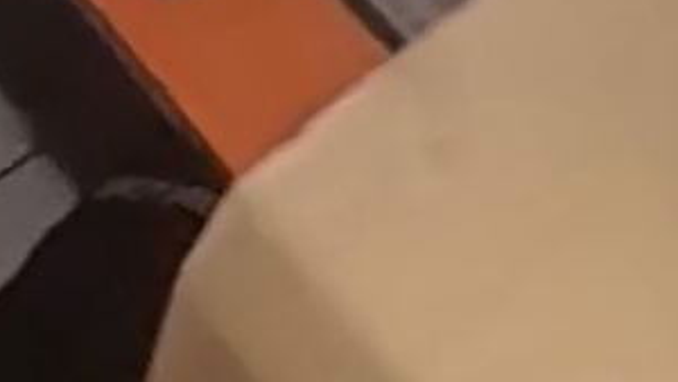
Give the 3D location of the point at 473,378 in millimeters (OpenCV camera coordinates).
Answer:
(31, 43, 390)

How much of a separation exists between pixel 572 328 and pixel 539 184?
0.118 ft

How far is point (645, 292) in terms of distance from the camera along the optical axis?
39.0cm

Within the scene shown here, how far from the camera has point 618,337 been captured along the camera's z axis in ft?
1.272

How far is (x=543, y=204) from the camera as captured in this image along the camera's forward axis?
40.0 cm

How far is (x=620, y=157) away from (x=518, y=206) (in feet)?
0.089

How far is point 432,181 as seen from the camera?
405 millimetres

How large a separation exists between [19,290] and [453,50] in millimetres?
270

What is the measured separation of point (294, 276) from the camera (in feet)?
1.334

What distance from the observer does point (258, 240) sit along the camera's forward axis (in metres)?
0.409

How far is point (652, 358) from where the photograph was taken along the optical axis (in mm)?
385

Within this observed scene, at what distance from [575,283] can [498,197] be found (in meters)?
0.028

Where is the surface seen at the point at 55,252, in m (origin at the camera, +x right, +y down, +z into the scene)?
(-0.104, 0.023, 0.636)

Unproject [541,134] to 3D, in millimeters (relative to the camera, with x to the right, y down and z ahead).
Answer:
(48, -14, 406)

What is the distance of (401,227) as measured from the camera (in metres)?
0.402

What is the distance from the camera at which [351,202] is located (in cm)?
40.4

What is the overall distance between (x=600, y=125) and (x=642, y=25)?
0.029 meters

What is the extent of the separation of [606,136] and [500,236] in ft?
0.117
